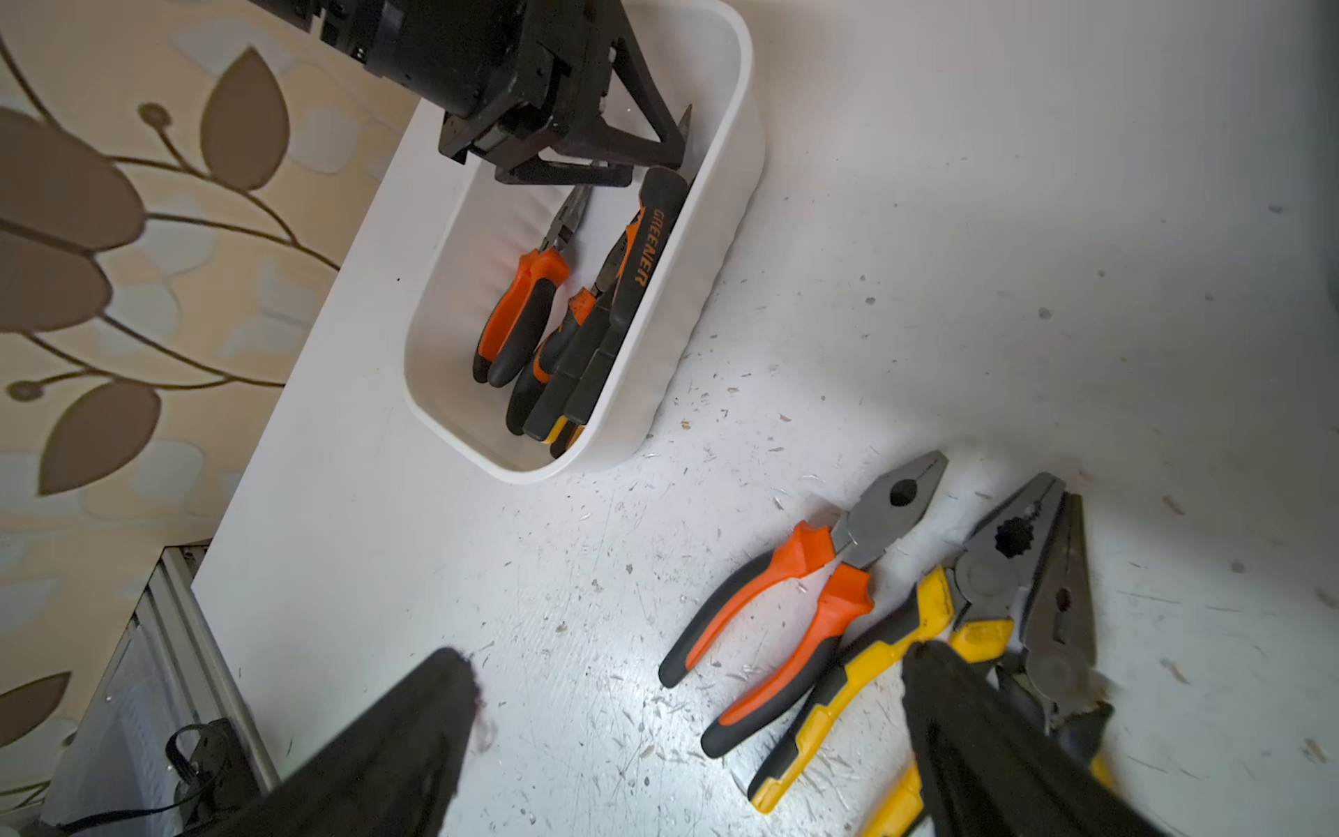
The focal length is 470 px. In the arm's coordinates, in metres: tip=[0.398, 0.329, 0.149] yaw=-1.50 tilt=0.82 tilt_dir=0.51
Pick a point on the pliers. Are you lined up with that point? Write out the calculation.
Pliers: pixel (881, 518)
Spot straight below the gripper: (806, 605)
Gap right in the image ≈ 0.036 m
Gap up in the image ≈ 0.036 m
Image right, in the arm's axes = (cos(yaw), sin(yaw)) = (cos(-1.50), sin(-1.50)) = (0.071, -0.997)
Image up, in the arm's axes = (-sin(yaw), cos(yaw)) = (0.997, 0.071)
Move = gap right × image right + gap up × image up = 0.036 × (0.071, -0.997) + 0.036 × (0.997, 0.071) = (0.038, -0.033) m
Goal = tip + move = (0.398, 0.329) + (0.038, -0.033) = (0.436, 0.296) m
Distance to move = √(0.038² + (-0.033)²) = 0.050 m
Lined up (within 0.02 m)? 0.050 ≥ 0.02, so no
